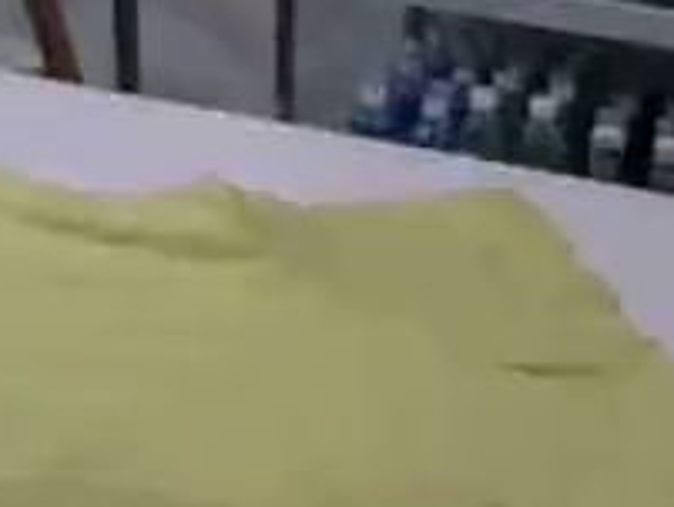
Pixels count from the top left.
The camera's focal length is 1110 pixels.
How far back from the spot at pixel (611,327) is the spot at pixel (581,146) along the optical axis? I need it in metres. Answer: 0.920
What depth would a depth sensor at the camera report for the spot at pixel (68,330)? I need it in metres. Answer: 0.403
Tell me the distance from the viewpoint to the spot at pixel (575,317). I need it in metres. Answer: 0.420
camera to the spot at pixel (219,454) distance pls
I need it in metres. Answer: 0.339
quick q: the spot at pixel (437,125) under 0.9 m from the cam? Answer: no
